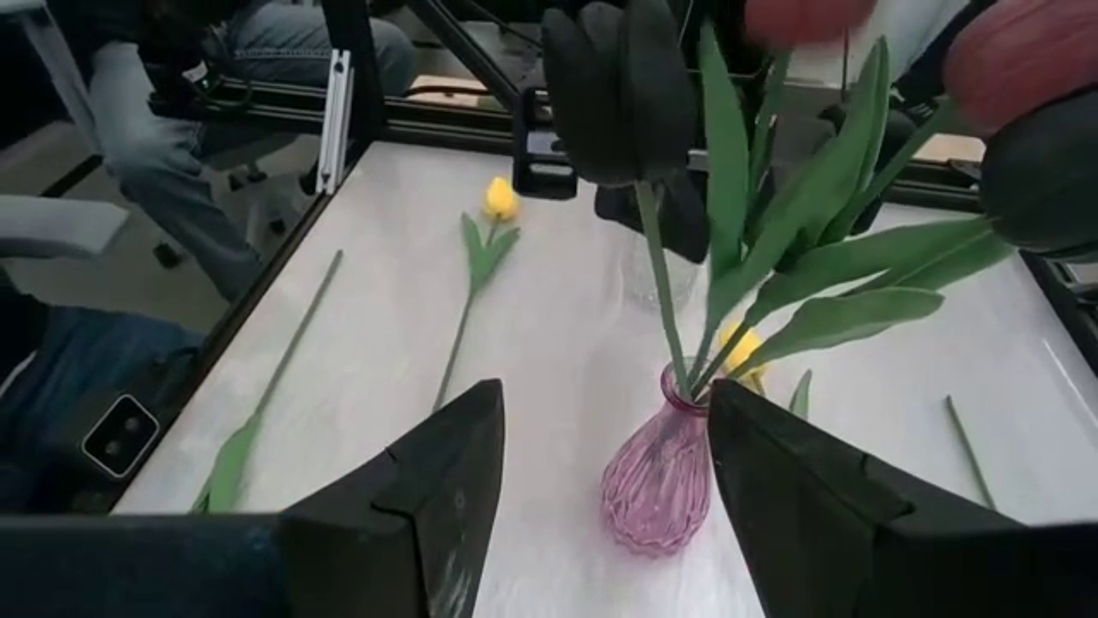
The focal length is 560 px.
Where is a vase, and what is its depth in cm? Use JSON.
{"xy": [656, 481], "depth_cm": 30.9}
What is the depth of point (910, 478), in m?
0.067
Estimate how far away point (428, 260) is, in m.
0.520
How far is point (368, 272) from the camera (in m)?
0.506
